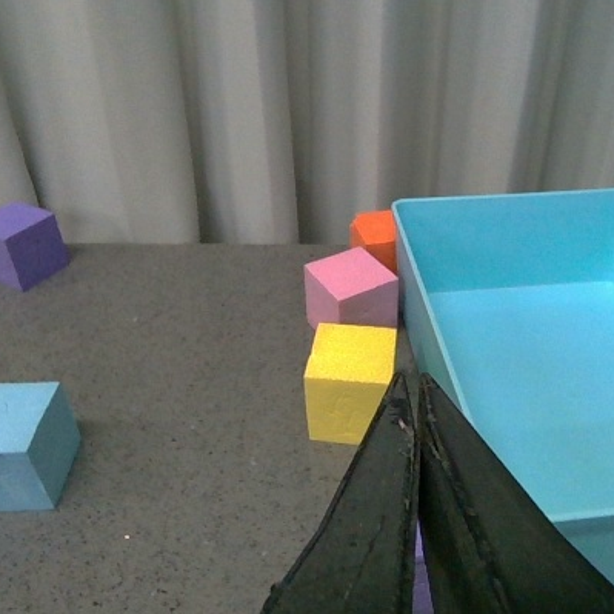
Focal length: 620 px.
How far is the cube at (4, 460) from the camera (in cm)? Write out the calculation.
Physical span ≈ 8.0 cm
Edge pixels: (3, 383), (6, 509)
Span in the image = √((6 - 3)² + (509 - 383)²) = 126 px
Depth = focal length × physical span / span in the image = 620 × 8.0 / 126 = 39.4 cm
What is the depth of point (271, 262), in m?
0.655
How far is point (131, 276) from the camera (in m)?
0.631
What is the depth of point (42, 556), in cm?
36.7
